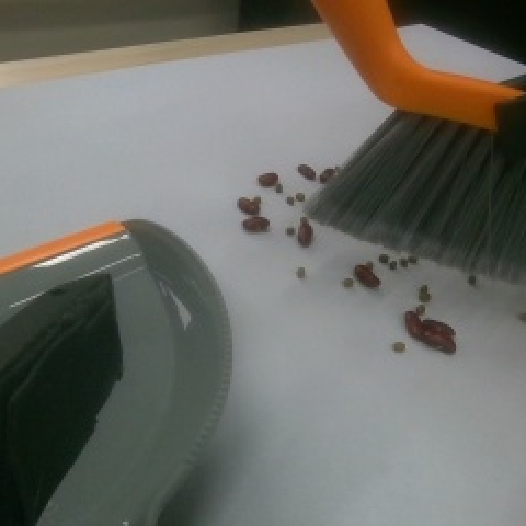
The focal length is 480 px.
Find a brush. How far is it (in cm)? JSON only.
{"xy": [507, 215], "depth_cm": 20.4}
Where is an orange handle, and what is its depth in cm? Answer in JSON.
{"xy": [419, 90], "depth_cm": 18.3}
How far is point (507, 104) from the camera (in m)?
0.176
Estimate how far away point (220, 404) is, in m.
0.145
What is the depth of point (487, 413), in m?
0.195
